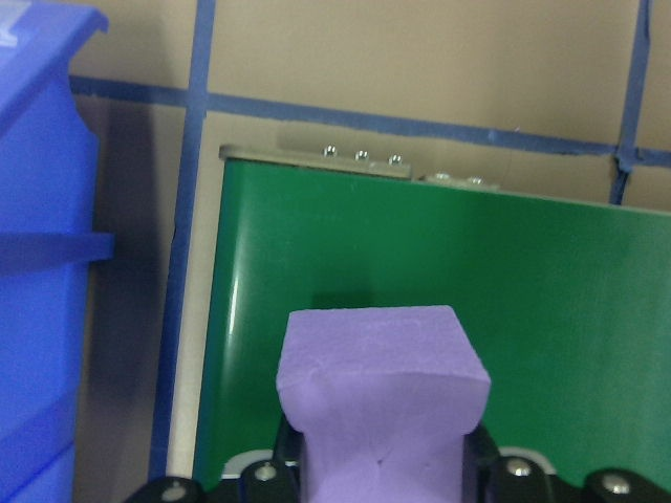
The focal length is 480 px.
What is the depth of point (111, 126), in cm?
26.4
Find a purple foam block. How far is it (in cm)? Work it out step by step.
Location: (383, 388)
Edge pixels: (282, 404), (484, 404)
Size in pixels = 484 - 282 = 202 px
Physical size ≈ 5.6 cm
Distance from the camera = focal length × physical size / size in pixels = 480 × 5.6 / 202 = 13.3 cm
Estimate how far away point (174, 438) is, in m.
0.274
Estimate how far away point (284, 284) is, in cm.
20.4
